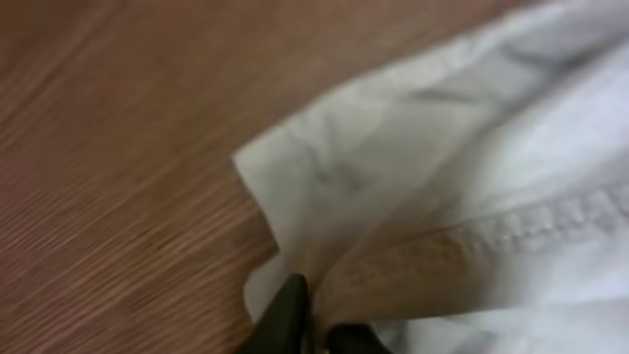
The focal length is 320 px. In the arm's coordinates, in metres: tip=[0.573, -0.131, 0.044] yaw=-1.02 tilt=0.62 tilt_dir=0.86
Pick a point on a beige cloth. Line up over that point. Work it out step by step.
Beige cloth: pixel (437, 183)
Spot straight below the gripper: (333, 270)
Offset right in the image: about 0.042 m
Offset up in the image: about 0.036 m
Image right, in the arm's axes = (cos(yaw), sin(yaw)) = (cos(-1.02), sin(-1.02)) = (0.523, -0.852)
Image up, in the arm's axes = (-sin(yaw), cos(yaw)) = (0.852, 0.523)
Move = offset right * image right + offset up * image up = 0.042 * (0.523, -0.852) + 0.036 * (0.852, 0.523) = (0.053, -0.017) m
New position = tip + move = (0.573, -0.131) + (0.053, -0.017) = (0.626, -0.148) m
Length of the move = sqrt(0.053^2 + (-0.017)^2) = 0.056 m
Lined up before moving (within 0.02 m)? 0.056 >= 0.02, so no
